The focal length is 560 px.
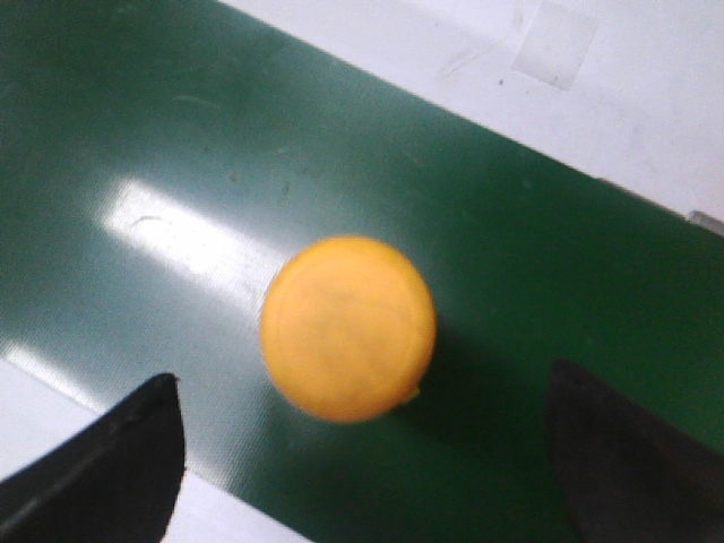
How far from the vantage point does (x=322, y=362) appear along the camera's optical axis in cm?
11.3

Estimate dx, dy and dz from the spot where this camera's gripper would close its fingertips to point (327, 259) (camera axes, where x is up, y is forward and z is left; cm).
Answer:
(3.2, 0.2, 1.0)

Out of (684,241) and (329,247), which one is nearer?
(329,247)

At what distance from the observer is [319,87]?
204 mm

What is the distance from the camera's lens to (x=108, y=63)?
0.684ft

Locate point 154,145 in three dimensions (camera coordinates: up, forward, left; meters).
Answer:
(0.041, 0.203, 0.074)

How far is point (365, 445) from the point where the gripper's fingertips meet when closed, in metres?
0.073

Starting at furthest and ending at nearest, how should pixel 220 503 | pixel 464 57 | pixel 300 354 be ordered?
pixel 464 57, pixel 220 503, pixel 300 354

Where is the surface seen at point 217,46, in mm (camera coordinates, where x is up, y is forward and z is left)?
(78, 208, 52)

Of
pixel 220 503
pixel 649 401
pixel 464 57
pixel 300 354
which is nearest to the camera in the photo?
pixel 300 354

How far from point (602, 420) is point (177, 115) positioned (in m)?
0.173

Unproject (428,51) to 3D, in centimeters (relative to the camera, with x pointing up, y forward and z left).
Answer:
(10.4, 28.1, -3.5)

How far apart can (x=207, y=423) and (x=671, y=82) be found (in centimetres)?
26.2

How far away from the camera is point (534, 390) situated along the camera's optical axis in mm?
184

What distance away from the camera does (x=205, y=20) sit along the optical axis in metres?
0.210

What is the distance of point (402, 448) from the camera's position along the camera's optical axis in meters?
0.182

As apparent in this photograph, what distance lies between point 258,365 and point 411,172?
0.280 ft

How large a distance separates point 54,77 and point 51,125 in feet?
0.061

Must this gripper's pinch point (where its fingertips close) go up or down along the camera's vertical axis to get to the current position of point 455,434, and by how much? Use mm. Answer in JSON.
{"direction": "down", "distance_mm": 26}

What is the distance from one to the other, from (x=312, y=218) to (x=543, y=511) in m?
0.121

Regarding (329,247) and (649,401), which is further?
(649,401)

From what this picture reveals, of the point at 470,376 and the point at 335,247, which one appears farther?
the point at 470,376

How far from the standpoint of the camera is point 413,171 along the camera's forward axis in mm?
197

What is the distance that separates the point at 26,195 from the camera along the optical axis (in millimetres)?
201

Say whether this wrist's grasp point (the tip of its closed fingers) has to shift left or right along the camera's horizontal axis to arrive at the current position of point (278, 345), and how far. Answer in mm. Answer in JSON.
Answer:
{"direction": "left", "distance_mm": 20}

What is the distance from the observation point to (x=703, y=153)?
26.7 centimetres

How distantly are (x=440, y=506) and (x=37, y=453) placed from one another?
0.623 feet
